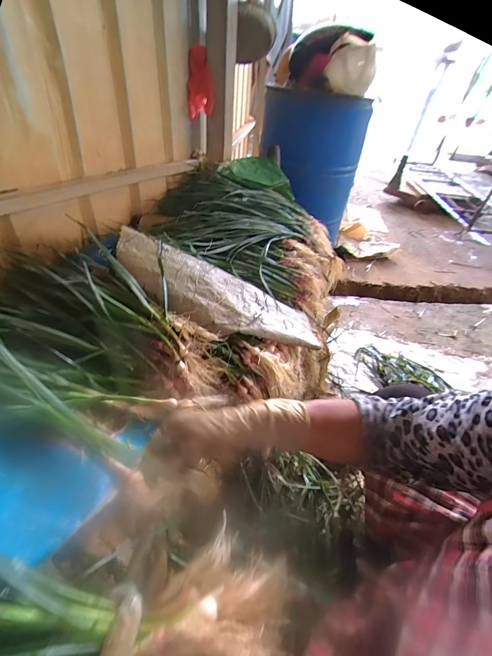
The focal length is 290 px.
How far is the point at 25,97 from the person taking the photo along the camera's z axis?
2.000ft

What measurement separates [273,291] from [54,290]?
504 mm

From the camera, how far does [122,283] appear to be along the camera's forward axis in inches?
22.99

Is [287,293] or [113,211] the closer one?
[287,293]

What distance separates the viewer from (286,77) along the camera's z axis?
5.374 feet

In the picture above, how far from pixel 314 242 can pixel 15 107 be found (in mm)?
824

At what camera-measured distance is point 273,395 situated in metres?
0.565

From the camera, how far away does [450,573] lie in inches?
8.38

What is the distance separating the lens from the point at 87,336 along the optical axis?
517mm

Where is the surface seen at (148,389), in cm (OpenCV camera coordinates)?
(-17.2, 10.9, 51.4)

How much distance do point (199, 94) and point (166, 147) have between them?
25.5 centimetres

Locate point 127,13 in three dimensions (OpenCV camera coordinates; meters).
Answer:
(-0.327, -0.869, 0.803)

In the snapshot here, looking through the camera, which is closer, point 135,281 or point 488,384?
point 135,281

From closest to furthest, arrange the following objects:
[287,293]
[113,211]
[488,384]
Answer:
[287,293] → [113,211] → [488,384]

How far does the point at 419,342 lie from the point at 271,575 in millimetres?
1305

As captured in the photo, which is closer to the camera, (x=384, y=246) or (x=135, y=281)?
(x=135, y=281)

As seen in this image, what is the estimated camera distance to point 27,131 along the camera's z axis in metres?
0.632

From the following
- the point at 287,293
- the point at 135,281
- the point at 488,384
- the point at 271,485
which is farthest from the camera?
the point at 488,384

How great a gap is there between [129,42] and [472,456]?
3.975ft

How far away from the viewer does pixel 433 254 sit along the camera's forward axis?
2.150 metres

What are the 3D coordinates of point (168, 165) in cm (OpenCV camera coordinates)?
(-28.8, -60.3, 108.0)

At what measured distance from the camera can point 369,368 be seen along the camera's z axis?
1.149m

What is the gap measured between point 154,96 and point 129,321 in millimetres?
878
